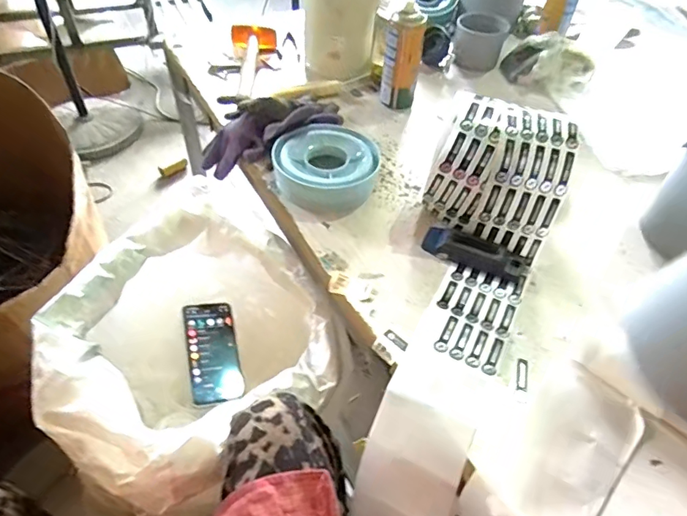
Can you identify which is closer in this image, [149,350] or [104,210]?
[149,350]

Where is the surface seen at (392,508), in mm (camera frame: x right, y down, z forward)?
(50, 256, 487)

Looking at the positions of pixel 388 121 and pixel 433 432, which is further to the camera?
pixel 388 121

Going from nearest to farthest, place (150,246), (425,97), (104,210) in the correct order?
1. (150,246)
2. (425,97)
3. (104,210)

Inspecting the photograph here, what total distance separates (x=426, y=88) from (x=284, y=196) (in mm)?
421

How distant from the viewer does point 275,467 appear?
1.542ft

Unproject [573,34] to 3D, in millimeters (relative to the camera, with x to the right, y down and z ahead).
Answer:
(482, -468, 998)

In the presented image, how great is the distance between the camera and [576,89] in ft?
2.937

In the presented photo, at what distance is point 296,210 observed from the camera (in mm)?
681

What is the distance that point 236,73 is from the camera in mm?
935

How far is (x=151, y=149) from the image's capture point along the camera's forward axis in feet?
5.551

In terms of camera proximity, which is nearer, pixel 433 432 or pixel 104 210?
pixel 433 432

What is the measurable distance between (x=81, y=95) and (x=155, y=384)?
1.505 metres

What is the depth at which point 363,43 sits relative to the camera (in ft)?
2.946

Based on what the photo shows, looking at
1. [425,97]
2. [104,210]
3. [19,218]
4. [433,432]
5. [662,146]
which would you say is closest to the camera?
[433,432]

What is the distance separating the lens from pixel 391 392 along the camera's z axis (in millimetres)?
504

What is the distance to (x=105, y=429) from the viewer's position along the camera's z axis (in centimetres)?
52.8

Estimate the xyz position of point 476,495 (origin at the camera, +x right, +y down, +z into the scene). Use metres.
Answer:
(0.126, 0.224, 0.449)

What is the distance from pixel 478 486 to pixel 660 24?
1.181 meters

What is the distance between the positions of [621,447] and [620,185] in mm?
448

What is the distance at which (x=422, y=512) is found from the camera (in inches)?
18.73

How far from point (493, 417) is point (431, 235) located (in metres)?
0.249

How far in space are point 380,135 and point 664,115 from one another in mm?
505
